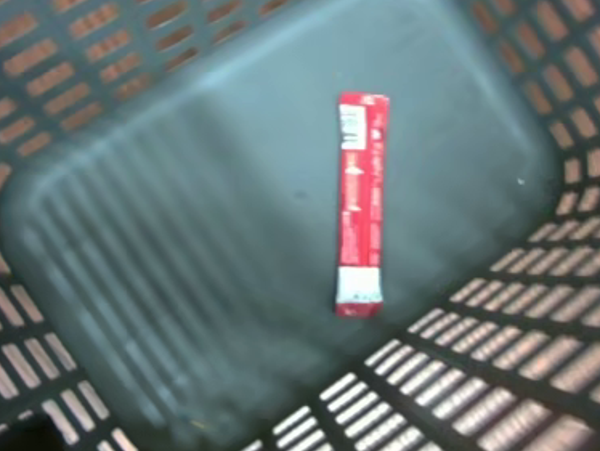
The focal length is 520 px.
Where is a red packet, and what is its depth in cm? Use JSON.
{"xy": [361, 106], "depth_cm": 37.6}
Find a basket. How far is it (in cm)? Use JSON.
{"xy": [81, 140], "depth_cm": 33.9}
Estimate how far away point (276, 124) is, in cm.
36.7
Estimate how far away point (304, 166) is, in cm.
36.9
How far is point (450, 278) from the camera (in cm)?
37.7
